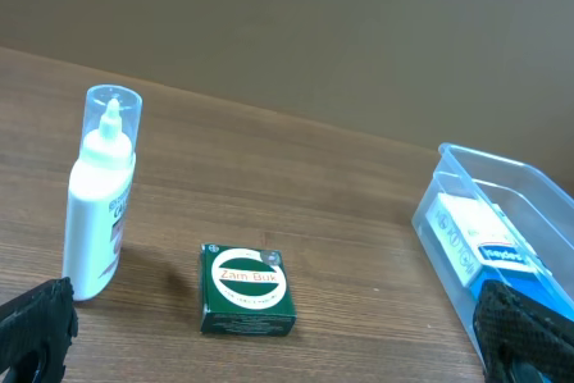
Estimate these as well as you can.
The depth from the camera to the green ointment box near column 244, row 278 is 0.295 meters.
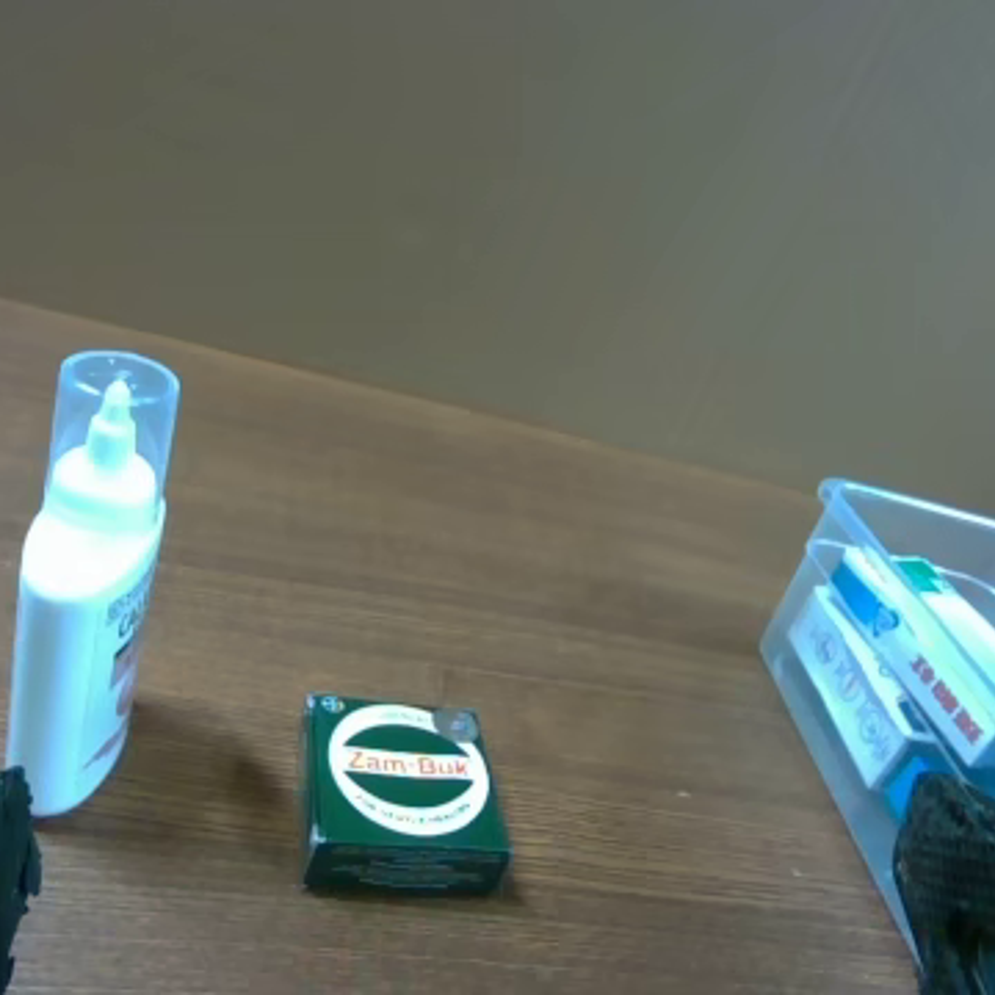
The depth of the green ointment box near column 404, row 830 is 0.279 meters.
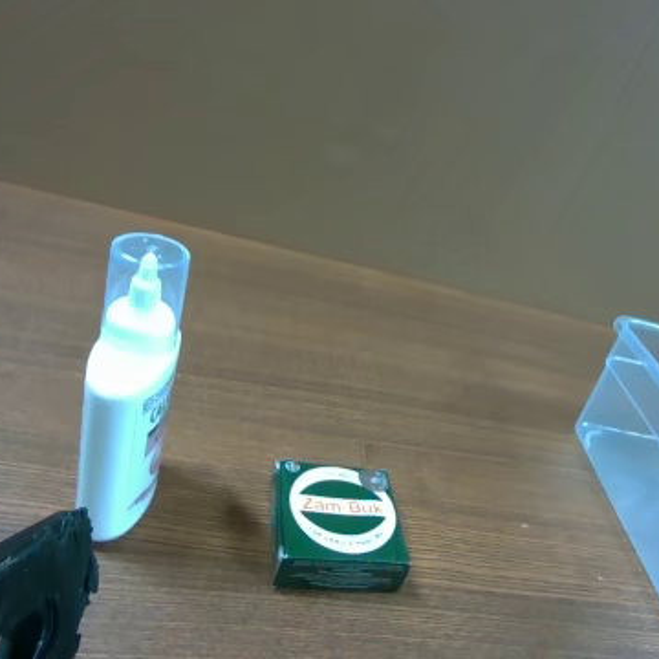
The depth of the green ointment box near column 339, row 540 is 0.283 meters.
